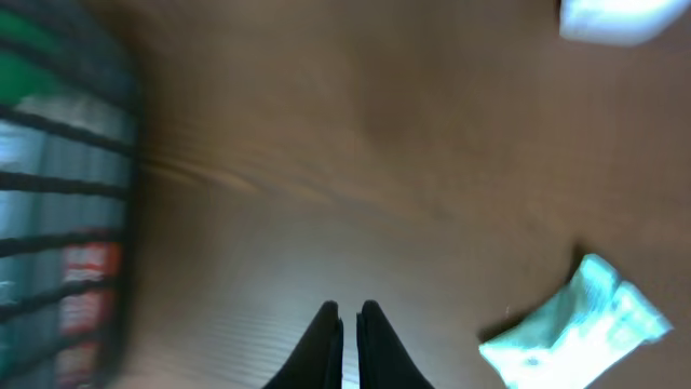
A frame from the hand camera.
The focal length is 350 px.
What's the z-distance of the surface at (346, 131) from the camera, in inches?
From where the picture was taken, the surface at (346, 131) is about 12.7 in away.
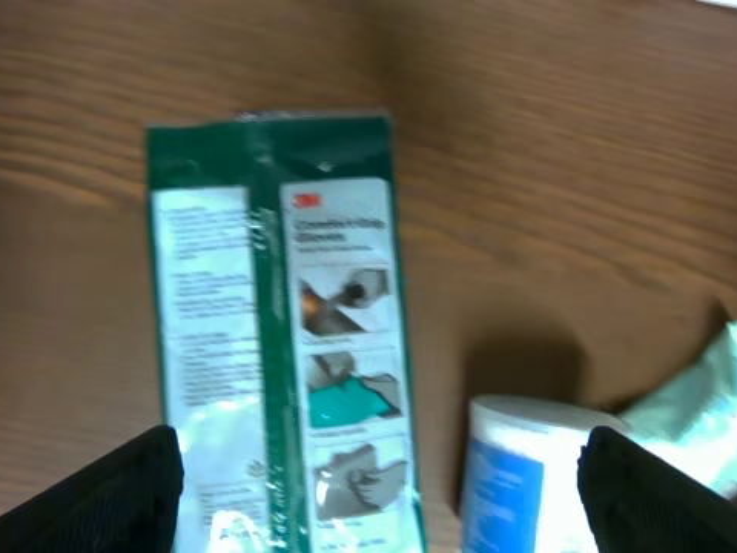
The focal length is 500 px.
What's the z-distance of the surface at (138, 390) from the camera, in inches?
From where the picture was taken, the surface at (138, 390) is about 10.8 in away.
